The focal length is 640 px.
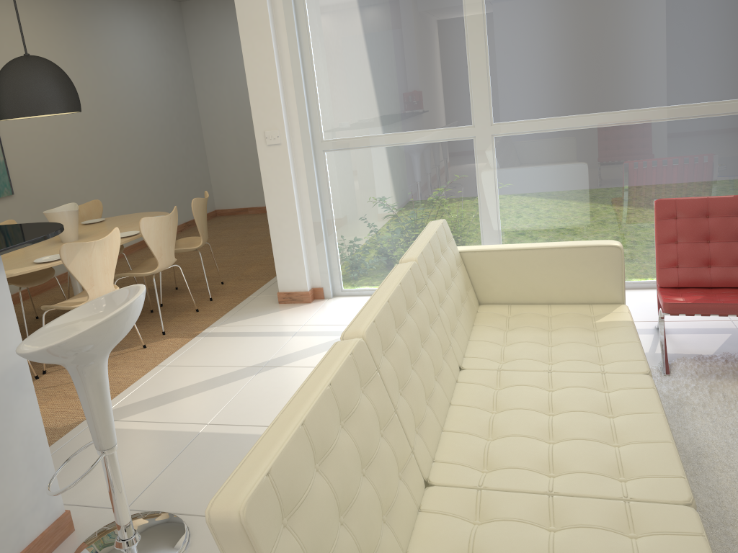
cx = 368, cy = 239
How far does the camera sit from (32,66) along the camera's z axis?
463cm

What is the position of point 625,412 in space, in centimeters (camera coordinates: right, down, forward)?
(88, 59, 218)

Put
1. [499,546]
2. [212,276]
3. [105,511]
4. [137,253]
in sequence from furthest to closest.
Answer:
1. [137,253]
2. [212,276]
3. [105,511]
4. [499,546]

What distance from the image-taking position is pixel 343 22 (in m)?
4.69

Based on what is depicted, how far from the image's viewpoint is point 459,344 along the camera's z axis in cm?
273

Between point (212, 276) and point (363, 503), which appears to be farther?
point (212, 276)

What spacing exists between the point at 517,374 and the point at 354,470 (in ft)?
3.91

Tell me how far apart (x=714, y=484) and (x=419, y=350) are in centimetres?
126

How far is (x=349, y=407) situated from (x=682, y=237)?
2.72 metres

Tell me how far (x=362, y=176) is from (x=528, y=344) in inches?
97.2

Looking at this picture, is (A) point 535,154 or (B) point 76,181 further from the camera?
(B) point 76,181

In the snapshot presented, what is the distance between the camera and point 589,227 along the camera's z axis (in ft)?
15.1

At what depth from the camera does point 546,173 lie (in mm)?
4576

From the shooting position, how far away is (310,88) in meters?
4.87

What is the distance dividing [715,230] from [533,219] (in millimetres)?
1358

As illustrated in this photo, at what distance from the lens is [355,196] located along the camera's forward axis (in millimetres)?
5000

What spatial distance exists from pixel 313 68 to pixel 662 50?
2.43 m

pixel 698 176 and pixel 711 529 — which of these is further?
pixel 698 176

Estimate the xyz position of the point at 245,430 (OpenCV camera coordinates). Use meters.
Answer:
(-0.63, 0.97, 3.24)

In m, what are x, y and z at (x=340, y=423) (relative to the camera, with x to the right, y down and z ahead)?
(-0.07, 0.45, 1.55)

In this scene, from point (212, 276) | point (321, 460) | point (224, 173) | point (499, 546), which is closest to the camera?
point (321, 460)

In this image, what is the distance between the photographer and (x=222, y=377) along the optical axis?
12.8 ft

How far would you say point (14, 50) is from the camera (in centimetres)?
633
